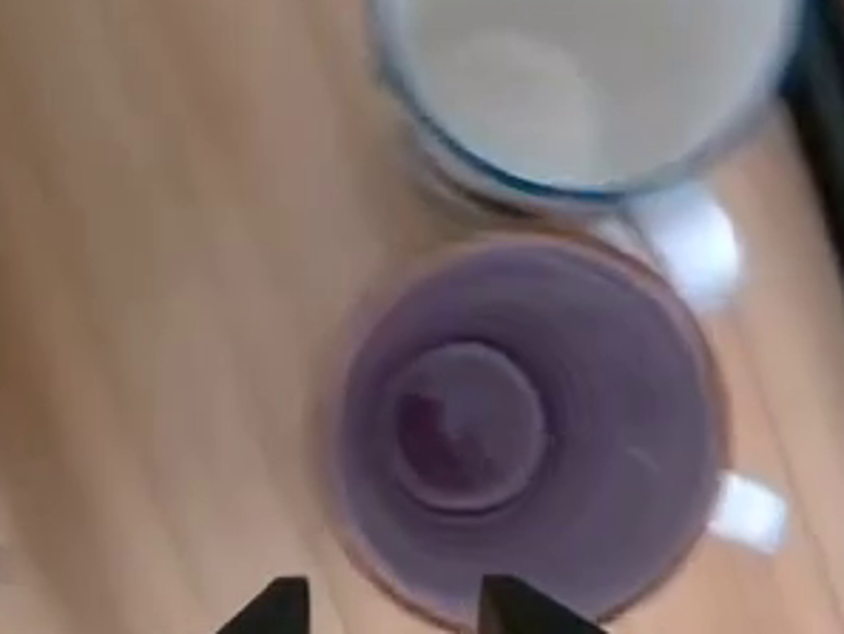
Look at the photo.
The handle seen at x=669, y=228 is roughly 1.9 centimeters across.
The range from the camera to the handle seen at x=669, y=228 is 20.0 centimeters.
